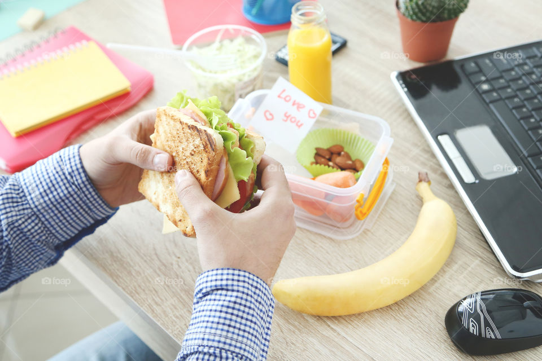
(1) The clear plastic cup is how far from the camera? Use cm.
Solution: 75.1
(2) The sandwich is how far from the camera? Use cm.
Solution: 56.5
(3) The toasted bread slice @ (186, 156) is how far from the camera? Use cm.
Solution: 58.2
